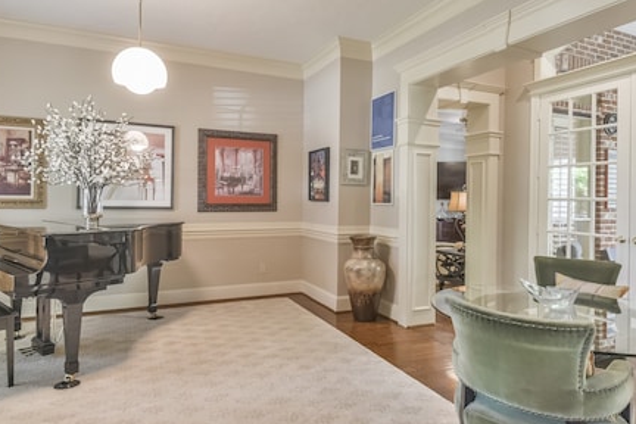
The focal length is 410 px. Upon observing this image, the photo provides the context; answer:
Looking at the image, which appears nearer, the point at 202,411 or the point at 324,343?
the point at 202,411

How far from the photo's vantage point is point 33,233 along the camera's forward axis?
8.66 ft

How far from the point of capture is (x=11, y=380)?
2.60m

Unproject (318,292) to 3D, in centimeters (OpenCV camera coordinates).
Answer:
(0, 97, 490)

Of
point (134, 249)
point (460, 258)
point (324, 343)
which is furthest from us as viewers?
point (460, 258)

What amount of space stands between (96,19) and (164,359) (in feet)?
10.6

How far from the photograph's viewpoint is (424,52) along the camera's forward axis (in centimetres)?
368

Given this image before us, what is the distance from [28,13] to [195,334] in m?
3.39

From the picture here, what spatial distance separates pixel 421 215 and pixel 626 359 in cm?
238

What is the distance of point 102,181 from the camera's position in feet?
10.2

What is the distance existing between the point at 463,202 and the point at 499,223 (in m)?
2.57

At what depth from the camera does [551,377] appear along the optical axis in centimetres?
139

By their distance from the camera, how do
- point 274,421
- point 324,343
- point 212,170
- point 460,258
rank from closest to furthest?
point 274,421 < point 324,343 < point 212,170 < point 460,258

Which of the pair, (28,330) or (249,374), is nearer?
(249,374)

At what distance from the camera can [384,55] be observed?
431 centimetres

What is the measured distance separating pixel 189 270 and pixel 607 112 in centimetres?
460

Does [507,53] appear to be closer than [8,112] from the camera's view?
Yes

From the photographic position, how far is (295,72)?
17.1ft

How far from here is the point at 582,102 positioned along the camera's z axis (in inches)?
157

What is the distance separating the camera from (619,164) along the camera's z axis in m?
3.71

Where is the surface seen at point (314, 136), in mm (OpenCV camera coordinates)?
(-51, -940, 5019)

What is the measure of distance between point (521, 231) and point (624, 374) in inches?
121

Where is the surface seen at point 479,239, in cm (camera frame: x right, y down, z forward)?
(186, 31, 473)
